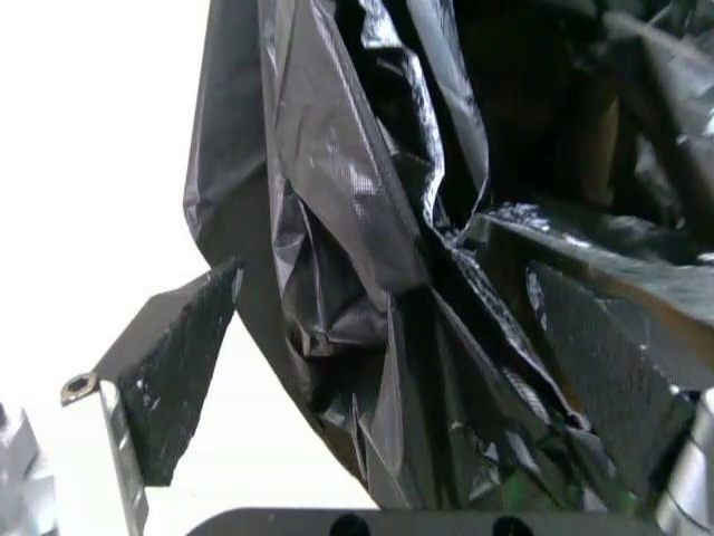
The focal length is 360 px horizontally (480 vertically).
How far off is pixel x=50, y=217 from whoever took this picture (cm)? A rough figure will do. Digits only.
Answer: 22
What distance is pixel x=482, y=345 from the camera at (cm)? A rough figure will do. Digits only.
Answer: 12
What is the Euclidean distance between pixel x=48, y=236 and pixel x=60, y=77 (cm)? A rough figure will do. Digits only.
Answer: 7
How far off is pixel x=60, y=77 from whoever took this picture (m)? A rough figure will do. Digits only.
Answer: 0.21
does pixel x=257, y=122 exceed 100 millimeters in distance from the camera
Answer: yes
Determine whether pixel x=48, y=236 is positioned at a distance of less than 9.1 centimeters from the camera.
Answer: no
